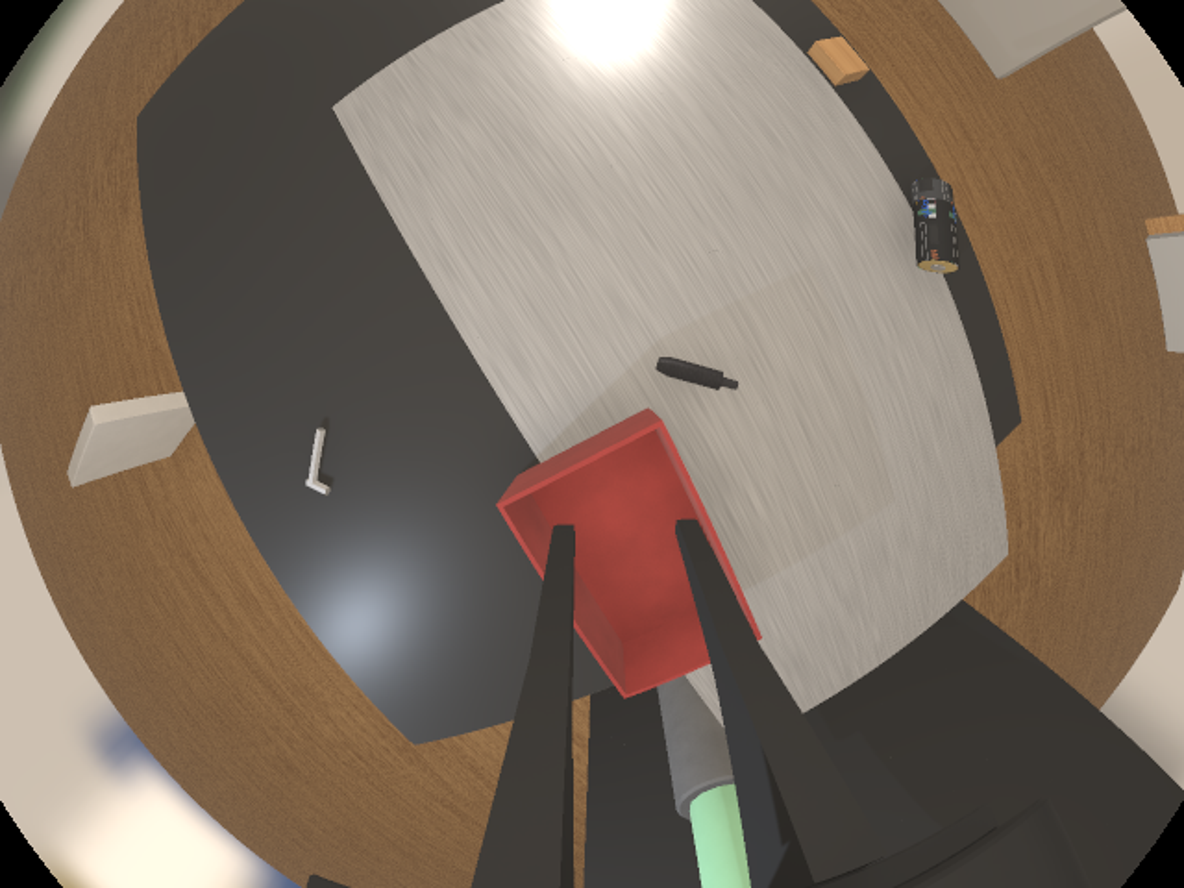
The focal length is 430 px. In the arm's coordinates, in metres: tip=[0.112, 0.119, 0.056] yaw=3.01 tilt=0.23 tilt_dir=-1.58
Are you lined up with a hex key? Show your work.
Hex key: at (317, 463)
Spot straight below the gripper: (613, 450)
Error right in the picture ≈ -0.201 m
Error up in the picture ≈ -0.002 m
Picture right, in the arm's axes = (cos(yaw), sin(yaw)) = (cos(3.01), sin(3.01)) = (-0.991, 0.131)
Picture up, in the arm's axes = (-sin(yaw), cos(yaw)) = (-0.131, -0.991)
Move = error right × picture right + error up × picture up = -0.201 × (-0.991, 0.131) + (-0.002) × (-0.131, -0.991) = (0.199, -0.024) m
New position = tip + move = (0.112, 0.119) + (0.199, -0.024) = (0.311, 0.095) m
Distance to move = √(0.199² + (-0.024)²) = 0.200 m
Lined up (within 0.02 m)? 0.200 ≥ 0.02, so no
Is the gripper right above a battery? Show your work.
Battery: at (935, 226)
Spot straight below the gripper: (613, 450)
Error right in the picture ≈ 0.220 m
Error up in the picture ≈ 0.147 m
Picture right, in the arm's axes = (cos(yaw), sin(yaw)) = (cos(3.01), sin(3.01)) = (-0.991, 0.131)
Picture up, in the arm's axes = (-sin(yaw), cos(yaw)) = (-0.131, -0.991)
Move = error right × picture right + error up × picture up = 0.220 × (-0.991, 0.131) + 0.147 × (-0.131, -0.991) = (-0.237, -0.117) m
New position = tip + move = (0.112, 0.119) + (-0.237, -0.117) = (-0.125, 0.002) m
Distance to move = √((-0.237)² + (-0.117)²) = 0.264 m
Lined up (within 0.02 m)? 0.264 ≥ 0.02, so no
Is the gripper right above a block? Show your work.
Block: at (838, 60)
Spot straight below the gripper: (613, 450)
Error right in the picture ≈ 0.174 m
Error up in the picture ≈ 0.278 m
Picture right, in the arm's axes = (cos(yaw), sin(yaw)) = (cos(3.01), sin(3.01)) = (-0.991, 0.131)
Picture up, in the arm's axes = (-sin(yaw), cos(yaw)) = (-0.131, -0.991)
Move = error right × picture right + error up × picture up = 0.174 × (-0.991, 0.131) + 0.278 × (-0.131, -0.991) = (-0.209, -0.253) m
New position = tip + move = (0.112, 0.119) + (-0.209, -0.253) = (-0.097, -0.134) m
Distance to move = √((-0.209)² + (-0.253)²) = 0.328 m
Lined up (within 0.02 m)? 0.328 ≥ 0.02, so no
